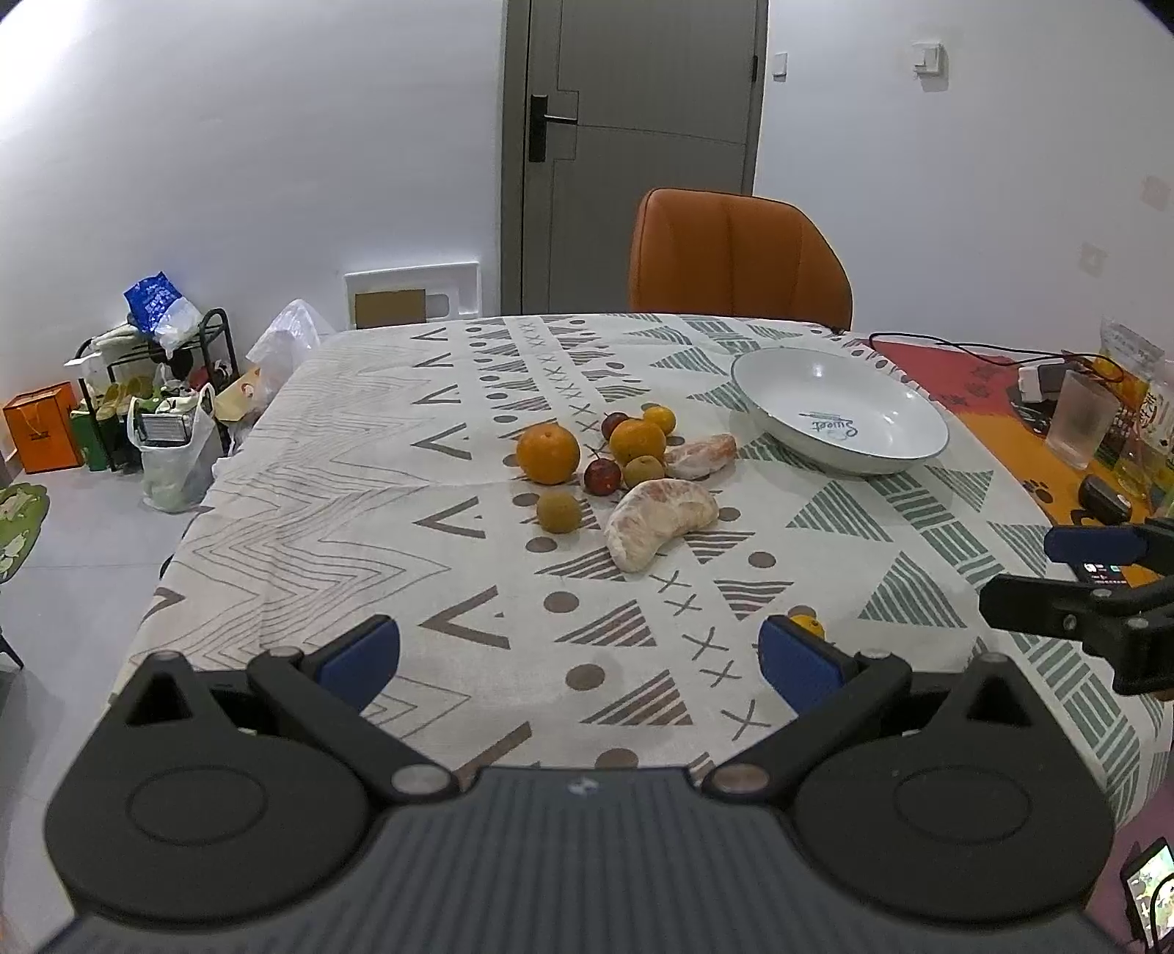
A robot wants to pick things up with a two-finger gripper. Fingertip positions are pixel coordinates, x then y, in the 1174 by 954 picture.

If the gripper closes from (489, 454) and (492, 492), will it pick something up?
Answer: No

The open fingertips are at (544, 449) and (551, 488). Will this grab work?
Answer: Yes

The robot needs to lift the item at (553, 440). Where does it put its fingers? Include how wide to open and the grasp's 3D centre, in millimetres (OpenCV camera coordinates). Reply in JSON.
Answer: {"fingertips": [[500, 457], [599, 468]], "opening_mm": 69, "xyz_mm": [-22, -19, 376]}

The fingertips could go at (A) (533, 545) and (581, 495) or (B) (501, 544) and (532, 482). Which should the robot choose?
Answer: A

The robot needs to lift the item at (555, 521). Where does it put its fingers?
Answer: [[543, 553], [570, 489]]

